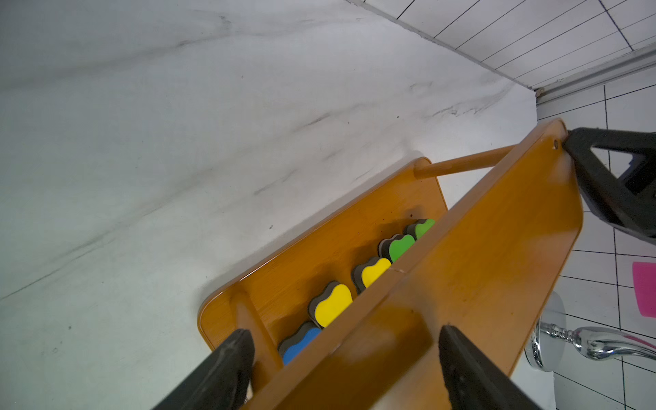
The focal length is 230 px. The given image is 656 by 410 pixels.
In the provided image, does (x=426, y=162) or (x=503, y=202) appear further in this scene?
(x=426, y=162)

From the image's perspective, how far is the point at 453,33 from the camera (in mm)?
357

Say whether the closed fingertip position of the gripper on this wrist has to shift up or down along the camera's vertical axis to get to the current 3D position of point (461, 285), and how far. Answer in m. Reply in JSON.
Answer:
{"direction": "up", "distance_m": 0.017}

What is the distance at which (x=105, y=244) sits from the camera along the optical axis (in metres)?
0.15

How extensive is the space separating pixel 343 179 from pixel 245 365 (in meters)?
0.18

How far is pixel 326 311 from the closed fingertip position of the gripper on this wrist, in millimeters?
110

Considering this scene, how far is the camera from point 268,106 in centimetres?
20.7

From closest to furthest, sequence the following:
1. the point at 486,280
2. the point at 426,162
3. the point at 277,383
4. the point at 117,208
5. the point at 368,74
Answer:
the point at 277,383, the point at 486,280, the point at 117,208, the point at 368,74, the point at 426,162

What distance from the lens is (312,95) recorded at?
231 mm

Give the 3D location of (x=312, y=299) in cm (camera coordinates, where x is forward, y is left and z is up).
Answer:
(20.6, 2.5, -7.8)

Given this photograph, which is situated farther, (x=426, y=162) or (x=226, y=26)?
(x=426, y=162)

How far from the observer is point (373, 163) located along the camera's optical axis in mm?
266

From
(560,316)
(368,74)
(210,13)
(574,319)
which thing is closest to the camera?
(210,13)

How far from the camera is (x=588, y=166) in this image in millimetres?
154

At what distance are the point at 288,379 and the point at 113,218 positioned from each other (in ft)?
0.54

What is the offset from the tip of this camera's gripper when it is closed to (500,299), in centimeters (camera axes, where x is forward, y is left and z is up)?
(2.3, -8.2, 0.5)

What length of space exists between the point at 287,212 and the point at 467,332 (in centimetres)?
15.9

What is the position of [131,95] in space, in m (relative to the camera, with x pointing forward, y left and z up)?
(0.159, 0.144, 0.072)

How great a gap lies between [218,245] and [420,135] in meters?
0.27

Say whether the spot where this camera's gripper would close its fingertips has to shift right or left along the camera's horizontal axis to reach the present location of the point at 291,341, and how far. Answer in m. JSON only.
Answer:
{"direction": "left", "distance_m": 0.040}

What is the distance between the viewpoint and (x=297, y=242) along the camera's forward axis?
0.686 feet

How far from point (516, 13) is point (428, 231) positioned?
411mm

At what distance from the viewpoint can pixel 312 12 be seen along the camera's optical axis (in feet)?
0.77

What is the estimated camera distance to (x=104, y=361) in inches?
5.82

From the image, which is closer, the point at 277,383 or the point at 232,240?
the point at 277,383

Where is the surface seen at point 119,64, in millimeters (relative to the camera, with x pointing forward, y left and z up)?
(157, 150, 90)

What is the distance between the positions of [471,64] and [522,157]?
13.20 inches
